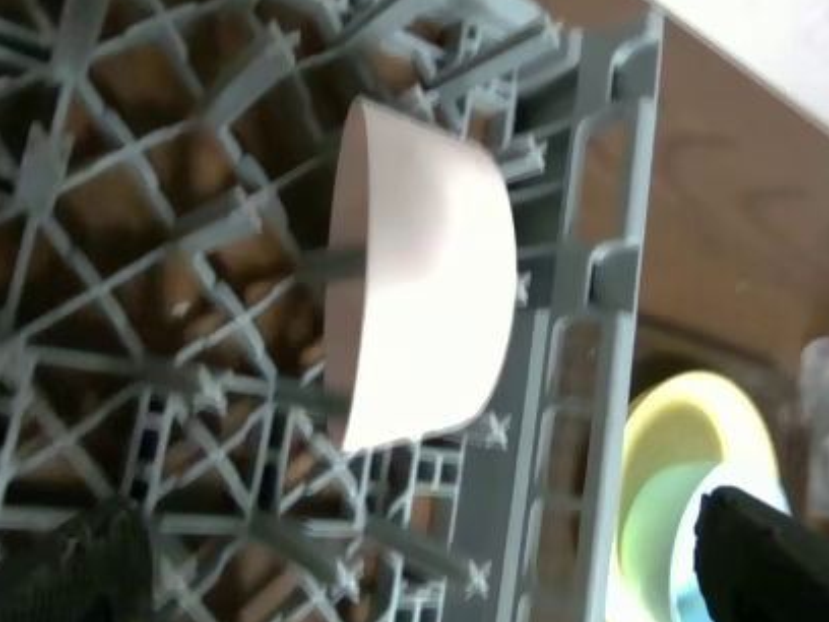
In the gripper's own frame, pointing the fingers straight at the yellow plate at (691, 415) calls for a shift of 184 mm to the right and 194 mm down.
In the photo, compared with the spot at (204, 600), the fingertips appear higher.
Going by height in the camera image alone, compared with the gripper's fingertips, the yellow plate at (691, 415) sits higher.
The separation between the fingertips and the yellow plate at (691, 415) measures 392 mm.
